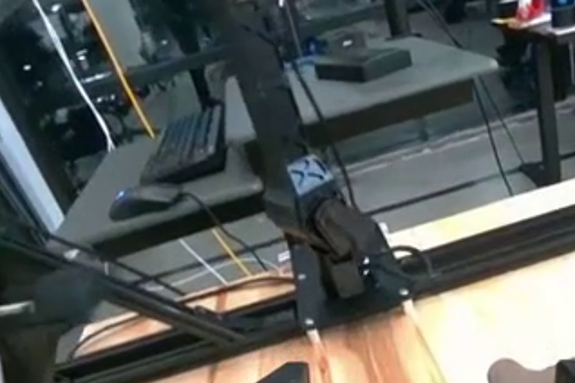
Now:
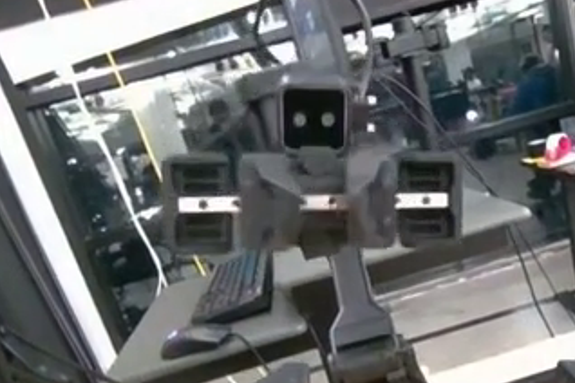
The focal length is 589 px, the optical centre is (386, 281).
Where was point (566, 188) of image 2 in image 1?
[537, 54]
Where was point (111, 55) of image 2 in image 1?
out of view
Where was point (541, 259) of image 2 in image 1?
[509, 128]
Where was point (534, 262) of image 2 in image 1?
[502, 132]
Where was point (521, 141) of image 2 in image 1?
[492, 3]
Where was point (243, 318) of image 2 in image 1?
[195, 178]
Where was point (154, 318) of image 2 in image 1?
[102, 181]
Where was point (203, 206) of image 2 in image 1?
moved
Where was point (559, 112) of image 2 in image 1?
out of view
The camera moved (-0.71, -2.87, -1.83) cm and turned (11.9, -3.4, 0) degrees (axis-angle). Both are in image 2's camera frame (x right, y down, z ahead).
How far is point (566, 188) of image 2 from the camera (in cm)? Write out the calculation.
Same point in image 1: (537, 54)
Lens distortion: small
Without the rotation = (537, 54) rotated by (-11.9, 3.4, 0) degrees = (565, 183)
Parallax in y = 183 - 188 = -5 px, too small to triangulate
Depth ≈ 253.7 cm
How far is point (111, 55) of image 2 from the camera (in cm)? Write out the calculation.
Same point in image 1: out of view, so can't triangulate
Depth ≈ 310.1 cm
